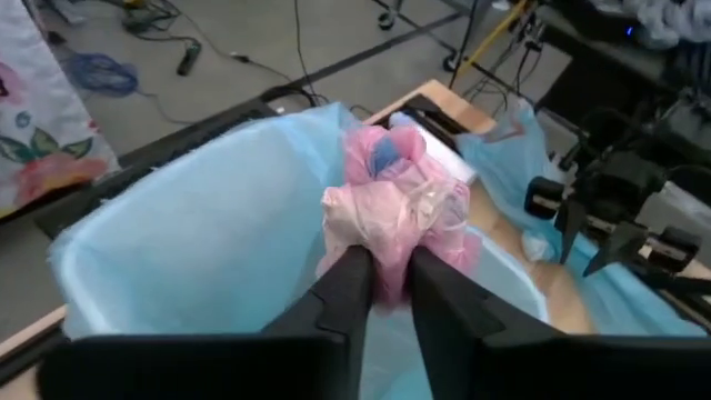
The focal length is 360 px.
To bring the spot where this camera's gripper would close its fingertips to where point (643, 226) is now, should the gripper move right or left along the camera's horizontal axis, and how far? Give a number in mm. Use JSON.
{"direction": "right", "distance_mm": 317}

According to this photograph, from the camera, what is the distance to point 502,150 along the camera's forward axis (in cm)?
57.9

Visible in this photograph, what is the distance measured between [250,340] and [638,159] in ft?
1.644

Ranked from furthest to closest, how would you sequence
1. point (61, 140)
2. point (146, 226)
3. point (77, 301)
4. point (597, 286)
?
1. point (61, 140)
2. point (597, 286)
3. point (146, 226)
4. point (77, 301)

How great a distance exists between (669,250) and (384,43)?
8.002ft

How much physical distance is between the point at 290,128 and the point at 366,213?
0.474 feet

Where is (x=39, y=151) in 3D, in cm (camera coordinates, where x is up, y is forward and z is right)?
(15.1, 102.7, -91.9)

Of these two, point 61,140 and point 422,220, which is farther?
point 61,140

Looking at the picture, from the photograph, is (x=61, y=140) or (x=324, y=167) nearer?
(x=324, y=167)

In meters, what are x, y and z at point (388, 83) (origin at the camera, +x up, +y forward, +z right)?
(0.753, 2.256, 0.189)

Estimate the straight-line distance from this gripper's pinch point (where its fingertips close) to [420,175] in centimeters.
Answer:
3.0

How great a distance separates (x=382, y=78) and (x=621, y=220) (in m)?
2.028

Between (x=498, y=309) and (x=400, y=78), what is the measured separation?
2.408m

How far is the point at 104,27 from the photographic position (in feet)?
6.729

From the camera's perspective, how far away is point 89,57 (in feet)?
6.164

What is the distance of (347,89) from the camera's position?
6.997ft

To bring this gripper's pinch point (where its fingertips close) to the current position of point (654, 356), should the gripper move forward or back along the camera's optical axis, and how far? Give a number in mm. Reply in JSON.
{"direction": "back", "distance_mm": 74}

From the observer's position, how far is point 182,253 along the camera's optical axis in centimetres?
19.4

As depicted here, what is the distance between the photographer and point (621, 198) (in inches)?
16.67

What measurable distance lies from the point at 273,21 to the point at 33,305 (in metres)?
2.090

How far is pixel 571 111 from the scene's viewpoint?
213.4 cm

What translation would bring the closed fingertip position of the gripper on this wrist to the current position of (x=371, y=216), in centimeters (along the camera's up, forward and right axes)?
(1.6, -0.7, -0.6)

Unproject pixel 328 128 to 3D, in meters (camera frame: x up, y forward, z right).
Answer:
(0.050, 0.237, -0.020)

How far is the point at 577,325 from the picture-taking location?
1.794 ft

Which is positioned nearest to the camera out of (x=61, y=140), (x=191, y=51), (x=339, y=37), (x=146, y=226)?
(x=146, y=226)

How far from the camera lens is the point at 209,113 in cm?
181.3

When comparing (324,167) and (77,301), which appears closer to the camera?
(77,301)
